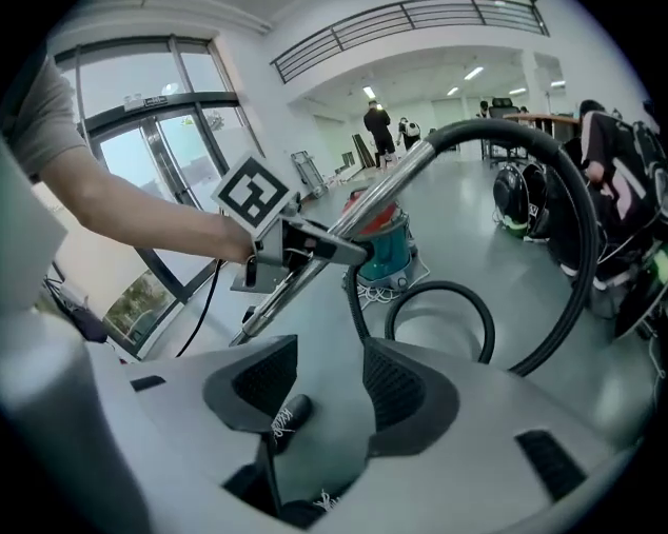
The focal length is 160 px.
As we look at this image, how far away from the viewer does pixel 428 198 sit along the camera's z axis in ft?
4.884

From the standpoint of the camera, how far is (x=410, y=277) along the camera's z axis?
30.44 inches

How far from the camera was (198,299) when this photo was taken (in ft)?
5.002

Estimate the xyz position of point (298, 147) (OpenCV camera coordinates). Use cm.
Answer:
(-81.1, -277.0, 311.5)

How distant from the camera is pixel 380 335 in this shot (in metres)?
0.618

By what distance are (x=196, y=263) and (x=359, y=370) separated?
7.749 ft

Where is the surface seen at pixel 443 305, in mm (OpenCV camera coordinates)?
(468, 170, 602)

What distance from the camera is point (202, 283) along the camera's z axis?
181.2cm

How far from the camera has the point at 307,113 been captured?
332.1cm

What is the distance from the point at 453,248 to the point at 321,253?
0.978 meters

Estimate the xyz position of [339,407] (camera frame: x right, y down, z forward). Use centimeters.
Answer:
(2.3, 48.3, 44.9)

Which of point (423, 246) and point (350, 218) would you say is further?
point (423, 246)

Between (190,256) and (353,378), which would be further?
(190,256)

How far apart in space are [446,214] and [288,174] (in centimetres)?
300.3

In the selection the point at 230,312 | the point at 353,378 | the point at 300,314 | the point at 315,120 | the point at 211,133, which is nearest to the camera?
the point at 353,378

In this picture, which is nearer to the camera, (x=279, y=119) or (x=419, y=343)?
(x=419, y=343)

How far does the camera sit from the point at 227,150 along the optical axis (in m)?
1.970

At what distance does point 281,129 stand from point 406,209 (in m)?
3.196

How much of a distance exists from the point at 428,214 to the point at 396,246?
2.894 ft

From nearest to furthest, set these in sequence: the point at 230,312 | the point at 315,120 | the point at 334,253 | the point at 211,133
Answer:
the point at 334,253, the point at 230,312, the point at 211,133, the point at 315,120

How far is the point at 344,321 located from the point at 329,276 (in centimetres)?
37.4

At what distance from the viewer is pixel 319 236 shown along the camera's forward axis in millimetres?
176

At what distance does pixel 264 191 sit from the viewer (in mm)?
137
